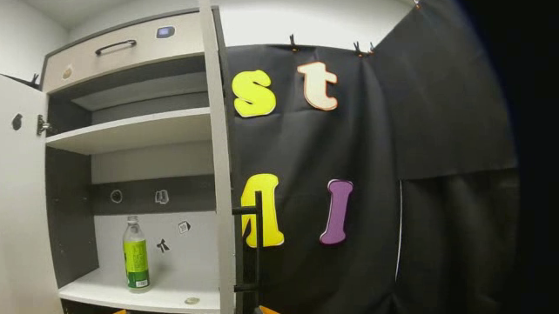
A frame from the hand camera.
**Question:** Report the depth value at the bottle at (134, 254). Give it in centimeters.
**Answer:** 50.1

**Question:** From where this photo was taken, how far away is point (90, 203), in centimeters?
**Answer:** 65.9

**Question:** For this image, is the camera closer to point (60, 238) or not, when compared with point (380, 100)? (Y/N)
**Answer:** Y

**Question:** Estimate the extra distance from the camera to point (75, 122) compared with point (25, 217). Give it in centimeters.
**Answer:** 28.3

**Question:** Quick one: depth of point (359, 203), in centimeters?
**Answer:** 109.7

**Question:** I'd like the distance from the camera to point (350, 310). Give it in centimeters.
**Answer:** 99.5

